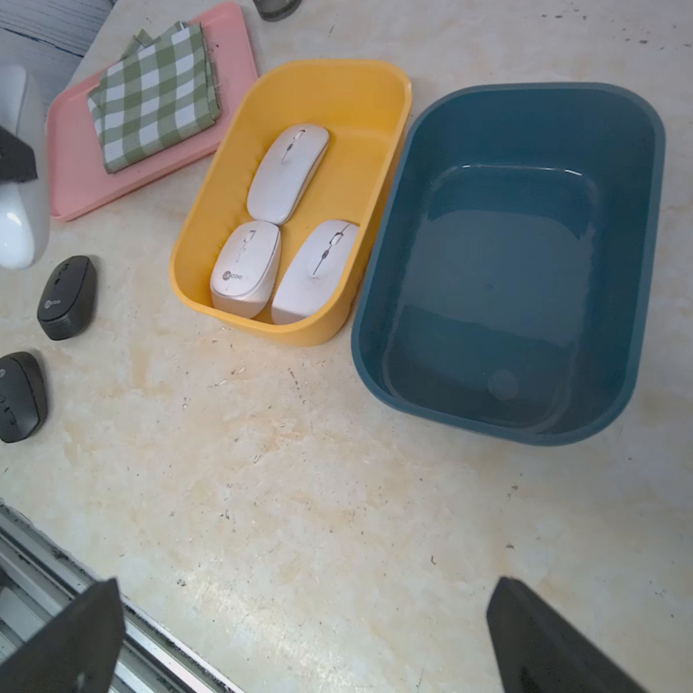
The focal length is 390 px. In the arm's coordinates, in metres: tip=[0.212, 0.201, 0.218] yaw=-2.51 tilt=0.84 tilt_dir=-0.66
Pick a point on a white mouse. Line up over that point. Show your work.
White mouse: at (11, 232)
Spot straight below the gripper: (393, 536)
Error right in the picture: about -0.183 m
Error up in the picture: about 0.151 m
Picture right, in the arm's axes = (cos(yaw), sin(yaw)) = (cos(-2.51), sin(-2.51)) = (-0.807, -0.590)
Picture up, in the arm's axes = (-sin(yaw), cos(yaw)) = (0.590, -0.807)
Move = error right * picture right + error up * picture up = -0.183 * (-0.807, -0.590) + 0.151 * (0.590, -0.807) = (0.237, -0.014) m
Target = tip + move = (0.212, 0.201) + (0.237, -0.014) = (0.449, 0.187) m
Distance to move = sqrt(0.237^2 + (-0.014)^2) = 0.237 m
Already lined up (within 0.02 m)? 0.237 >= 0.02, so no
